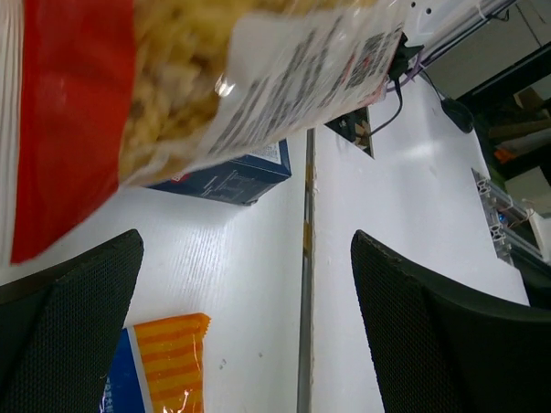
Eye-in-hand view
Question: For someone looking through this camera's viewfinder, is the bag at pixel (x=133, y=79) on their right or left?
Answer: left

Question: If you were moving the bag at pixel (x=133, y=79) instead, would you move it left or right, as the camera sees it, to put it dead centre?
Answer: right

